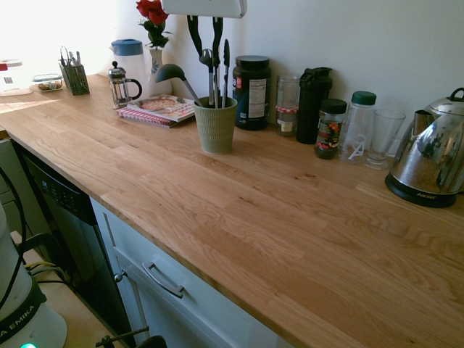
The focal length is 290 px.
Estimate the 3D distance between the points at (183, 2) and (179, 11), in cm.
2.4
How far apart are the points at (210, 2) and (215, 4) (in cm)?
1.2
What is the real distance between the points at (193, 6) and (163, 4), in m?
0.07
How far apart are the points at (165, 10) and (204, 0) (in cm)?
10.3
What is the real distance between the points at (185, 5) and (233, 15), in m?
0.11
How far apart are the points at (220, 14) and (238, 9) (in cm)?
4.6
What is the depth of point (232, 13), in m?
0.64
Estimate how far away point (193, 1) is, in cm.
64.9
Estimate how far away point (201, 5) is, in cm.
65.1
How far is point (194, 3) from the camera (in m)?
0.65
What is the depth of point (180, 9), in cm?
66.9
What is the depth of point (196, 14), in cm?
66.6
